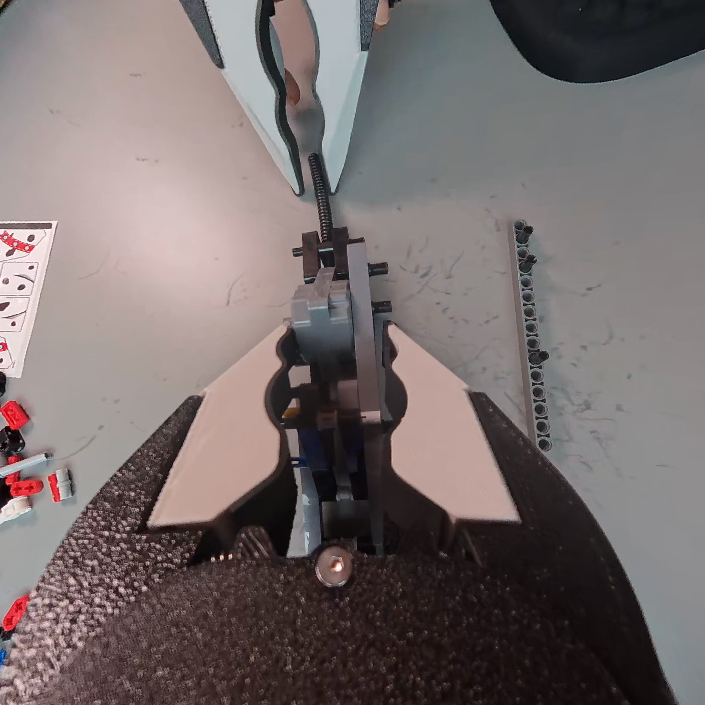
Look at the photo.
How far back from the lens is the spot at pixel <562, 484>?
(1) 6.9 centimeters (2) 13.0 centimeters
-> 1
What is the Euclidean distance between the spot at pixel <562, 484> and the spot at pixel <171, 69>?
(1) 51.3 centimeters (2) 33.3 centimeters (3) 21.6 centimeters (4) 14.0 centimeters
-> 2
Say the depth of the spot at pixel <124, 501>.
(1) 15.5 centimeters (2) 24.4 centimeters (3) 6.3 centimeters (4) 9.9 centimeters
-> 3
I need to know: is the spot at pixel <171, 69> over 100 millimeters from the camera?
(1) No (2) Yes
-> 2
